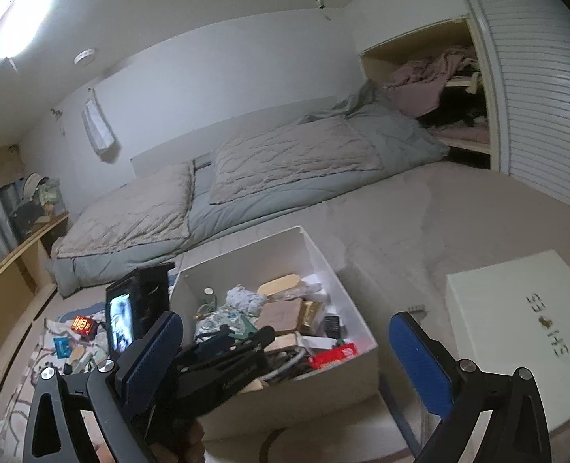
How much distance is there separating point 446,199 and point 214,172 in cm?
88.7

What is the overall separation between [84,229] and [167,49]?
99.2 centimetres

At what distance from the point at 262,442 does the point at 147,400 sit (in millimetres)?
253

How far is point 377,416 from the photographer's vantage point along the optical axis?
208 mm

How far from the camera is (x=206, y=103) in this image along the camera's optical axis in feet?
3.569

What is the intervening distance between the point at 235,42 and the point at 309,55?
1.358ft

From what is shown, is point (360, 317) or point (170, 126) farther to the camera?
point (170, 126)

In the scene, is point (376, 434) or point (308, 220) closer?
point (376, 434)

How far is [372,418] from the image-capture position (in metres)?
0.208

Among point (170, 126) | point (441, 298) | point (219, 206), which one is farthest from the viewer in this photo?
point (170, 126)

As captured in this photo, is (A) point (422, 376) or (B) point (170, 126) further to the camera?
(B) point (170, 126)

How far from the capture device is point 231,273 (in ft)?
1.569

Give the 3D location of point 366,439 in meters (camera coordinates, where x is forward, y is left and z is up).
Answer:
(0.186, -0.091, -0.230)

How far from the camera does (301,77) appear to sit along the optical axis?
3.737 feet

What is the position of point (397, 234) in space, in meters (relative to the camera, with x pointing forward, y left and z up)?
(0.562, -0.280, -0.005)

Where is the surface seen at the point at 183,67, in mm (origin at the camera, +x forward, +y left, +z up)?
(975, 528, 860)

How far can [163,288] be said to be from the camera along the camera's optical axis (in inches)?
5.65

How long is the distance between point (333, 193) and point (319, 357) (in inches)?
26.87

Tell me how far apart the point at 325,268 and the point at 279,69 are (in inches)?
47.01

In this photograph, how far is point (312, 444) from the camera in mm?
201

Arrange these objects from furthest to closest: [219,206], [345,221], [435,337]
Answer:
[219,206] → [345,221] → [435,337]

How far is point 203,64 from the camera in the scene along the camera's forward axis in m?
0.995

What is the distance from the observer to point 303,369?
0.264 metres
